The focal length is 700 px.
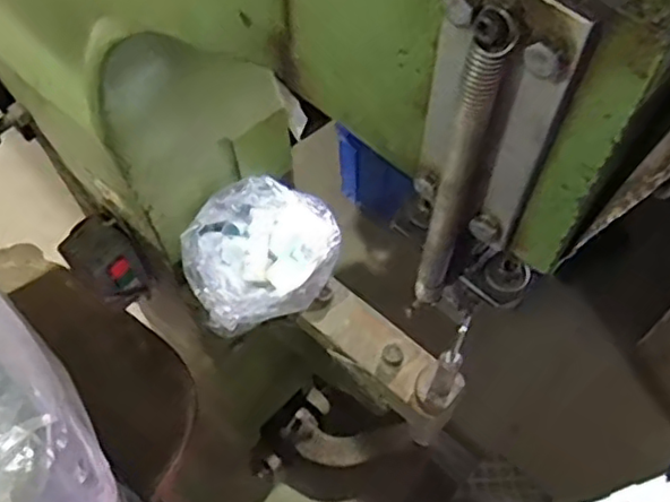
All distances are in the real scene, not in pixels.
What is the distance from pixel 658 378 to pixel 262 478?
0.820 metres

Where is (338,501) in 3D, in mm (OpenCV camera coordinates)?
(8, 484, 1364)

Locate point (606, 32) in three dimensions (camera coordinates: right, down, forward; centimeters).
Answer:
(6.5, -5.3, 16.7)

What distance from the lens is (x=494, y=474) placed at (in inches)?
52.07

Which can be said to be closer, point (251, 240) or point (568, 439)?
point (251, 240)

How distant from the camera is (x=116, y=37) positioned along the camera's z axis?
0.384 metres

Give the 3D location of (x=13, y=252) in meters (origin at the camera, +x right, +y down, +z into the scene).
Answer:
(-0.442, 0.002, 0.971)

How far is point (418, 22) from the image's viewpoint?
0.711 feet

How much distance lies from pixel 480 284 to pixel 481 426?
1237 millimetres

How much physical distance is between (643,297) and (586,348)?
1.864ft

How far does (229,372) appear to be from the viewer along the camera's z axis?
1.295 meters

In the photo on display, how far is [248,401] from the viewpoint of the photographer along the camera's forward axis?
1311 mm

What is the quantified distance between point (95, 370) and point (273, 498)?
2.132 ft

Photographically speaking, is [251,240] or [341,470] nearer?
[251,240]

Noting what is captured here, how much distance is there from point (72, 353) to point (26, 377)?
0.404 metres

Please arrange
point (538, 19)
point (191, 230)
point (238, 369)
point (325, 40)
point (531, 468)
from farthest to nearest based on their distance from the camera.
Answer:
1. point (531, 468)
2. point (238, 369)
3. point (191, 230)
4. point (325, 40)
5. point (538, 19)

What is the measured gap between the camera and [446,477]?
132.9 cm

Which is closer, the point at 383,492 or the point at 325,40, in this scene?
the point at 325,40

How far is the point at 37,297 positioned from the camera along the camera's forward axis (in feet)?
2.663

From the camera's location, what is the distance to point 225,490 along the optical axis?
133.7 cm

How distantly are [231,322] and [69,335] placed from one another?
289 millimetres

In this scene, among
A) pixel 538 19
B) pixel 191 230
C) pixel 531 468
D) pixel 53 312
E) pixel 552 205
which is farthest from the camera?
pixel 531 468

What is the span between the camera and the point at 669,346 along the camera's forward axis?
141.8 cm
